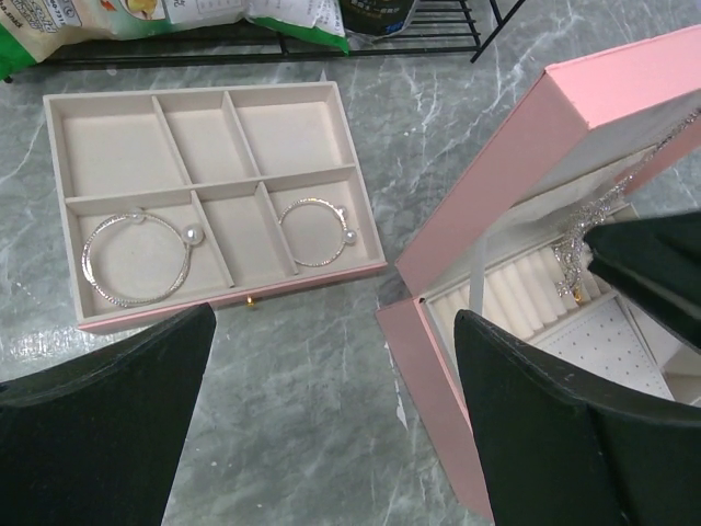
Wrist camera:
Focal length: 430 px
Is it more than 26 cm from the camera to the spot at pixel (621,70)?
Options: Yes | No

No

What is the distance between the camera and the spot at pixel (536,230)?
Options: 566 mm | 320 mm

320 mm

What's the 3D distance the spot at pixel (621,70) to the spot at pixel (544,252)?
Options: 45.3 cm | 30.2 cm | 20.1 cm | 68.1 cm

20.1 cm

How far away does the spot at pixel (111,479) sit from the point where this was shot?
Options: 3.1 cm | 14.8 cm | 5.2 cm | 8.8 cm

8.8 cm

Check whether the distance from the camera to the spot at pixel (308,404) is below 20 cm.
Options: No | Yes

No

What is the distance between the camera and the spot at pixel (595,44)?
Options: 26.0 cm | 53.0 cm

53.0 cm

